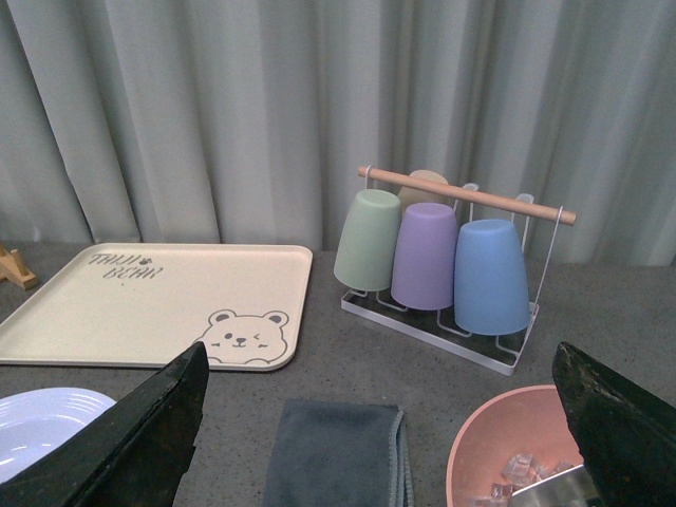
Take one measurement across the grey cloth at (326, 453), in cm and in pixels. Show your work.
Physical size ≈ 12.2 cm
Edge pixels: (271, 453), (407, 453)
Apparent size = 407 - 271 = 136 px
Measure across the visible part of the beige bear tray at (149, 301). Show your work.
Physical size ≈ 38.9 cm
Edge pixels: (21, 305), (302, 308)
Apparent size = √((302 - 21)² + (308 - 305)²) = 281 px
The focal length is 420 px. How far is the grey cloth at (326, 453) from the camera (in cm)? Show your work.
Distance from the camera = focal length · physical size / apparent size = 420 · 12.2 / 136 = 37.7 cm
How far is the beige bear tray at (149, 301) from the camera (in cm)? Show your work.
Distance from the camera = focal length · physical size / apparent size = 420 · 38.9 / 281 = 58.1 cm
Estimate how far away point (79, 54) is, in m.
0.57
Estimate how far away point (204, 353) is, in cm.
9.9
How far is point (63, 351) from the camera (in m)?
0.51
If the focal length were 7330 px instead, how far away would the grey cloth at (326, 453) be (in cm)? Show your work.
Distance from the camera = focal length · physical size / apparent size = 7330 · 12.2 / 136 = 657.5 cm
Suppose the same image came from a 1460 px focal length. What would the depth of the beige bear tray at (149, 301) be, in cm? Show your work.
Distance from the camera = focal length · physical size / apparent size = 1460 · 38.9 / 281 = 202.1 cm
